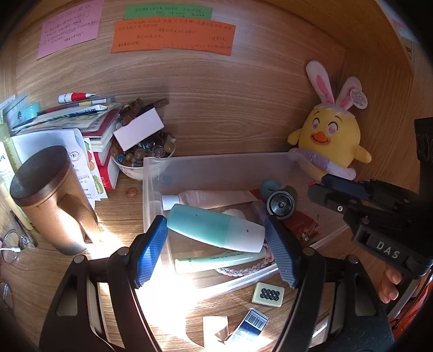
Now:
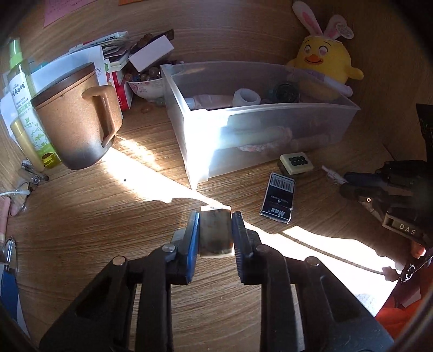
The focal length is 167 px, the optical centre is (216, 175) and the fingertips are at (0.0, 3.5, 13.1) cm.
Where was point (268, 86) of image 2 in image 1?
[266, 177]
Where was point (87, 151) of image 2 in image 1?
[71, 247]
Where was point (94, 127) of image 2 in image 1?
[74, 229]
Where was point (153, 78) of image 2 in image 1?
[138, 162]
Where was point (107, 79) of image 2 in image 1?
[88, 160]
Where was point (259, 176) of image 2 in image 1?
[232, 302]
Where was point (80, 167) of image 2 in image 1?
[65, 254]
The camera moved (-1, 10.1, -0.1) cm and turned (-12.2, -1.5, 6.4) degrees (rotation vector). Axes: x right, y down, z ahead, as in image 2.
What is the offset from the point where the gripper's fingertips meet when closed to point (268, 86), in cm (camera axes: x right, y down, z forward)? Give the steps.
In image 1: (266, 177)
Lens distortion: too large to triangulate
Estimated depth ≈ 27.1 cm
Right of the camera ≈ 9.8 cm
Down from the camera ≈ -16.8 cm
From the fingertips = (right, down, depth) - fingertips = (9.8, -16.8, 27.1) - (0.0, 3.5, 13.1) = (9.8, -20.3, 14.0) cm
Between the fingers? no
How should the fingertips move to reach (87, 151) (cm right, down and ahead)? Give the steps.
In image 1: (71, 247)
Lens distortion: too large to triangulate
Estimated depth ≈ 14.8 cm
Right of the camera ≈ -14.8 cm
Down from the camera ≈ -2.8 cm
From the fingertips = (right, down, depth) - fingertips = (-14.8, -2.8, 14.8) - (0.0, 3.5, 13.1) = (-14.8, -6.3, 1.7) cm
Between the fingers? no
